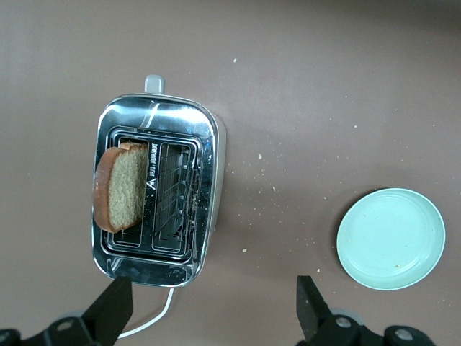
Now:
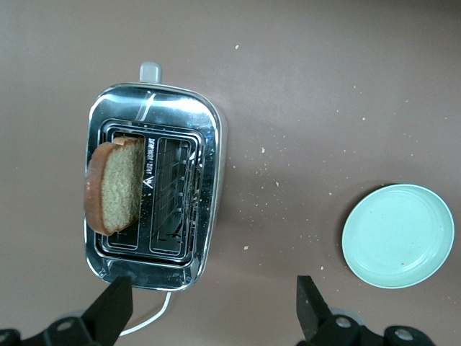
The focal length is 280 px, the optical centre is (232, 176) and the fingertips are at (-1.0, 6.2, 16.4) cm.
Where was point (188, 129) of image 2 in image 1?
[188, 135]
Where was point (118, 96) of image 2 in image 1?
[124, 105]
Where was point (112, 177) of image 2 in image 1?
[118, 179]
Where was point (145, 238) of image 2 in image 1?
[148, 237]
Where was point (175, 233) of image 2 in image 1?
[176, 234]
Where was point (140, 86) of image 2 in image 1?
[145, 96]
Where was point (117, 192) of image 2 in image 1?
[123, 193]
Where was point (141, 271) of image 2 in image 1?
[143, 268]
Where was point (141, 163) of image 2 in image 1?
[145, 166]
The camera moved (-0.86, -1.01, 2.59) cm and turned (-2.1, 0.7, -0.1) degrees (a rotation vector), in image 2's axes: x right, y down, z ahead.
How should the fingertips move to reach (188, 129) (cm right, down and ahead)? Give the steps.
In image 1: (188, 135)
Lens distortion: small
Corrected for the turn = (188, 135) rotated by (2.1, -0.7, 0.1) degrees = (184, 124)
Shift in y = 124 - 129 = -5 px, too small to triangulate
Estimated depth ~ 30.5 cm
Right of the camera = (x - centre x) * depth / focal length = (188 - 232) * 30.5 / 280 = -4.8 cm
Down from the camera = (y - centre y) * depth / focal length = (129 - 176) * 30.5 / 280 = -5.1 cm
From the fingertips = (right, down, depth) - fingertips = (-4.8, -5.1, 30.5) - (-1.0, 6.2, 16.4) = (-3.8, -11.3, 14.1) cm
If I closed now, would that point be between the fingertips? no
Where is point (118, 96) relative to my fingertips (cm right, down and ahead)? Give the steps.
In image 1: (124, 105)
Lens distortion: small
Corrected for the turn = (124, 105) rotated by (2.1, -0.7, 0.1) degrees = (119, 93)
Shift in y = 93 - 96 = -3 px, too small to triangulate
Estimated depth ~ 30.0 cm
Right of the camera ~ -12.4 cm
Down from the camera ~ -8.6 cm
From the fingertips = (right, down, depth) - fingertips = (-12.4, -8.6, 30.0) - (-1.0, 6.2, 16.4) = (-11.4, -14.8, 13.6) cm
If I closed now, would that point be between the fingertips? no
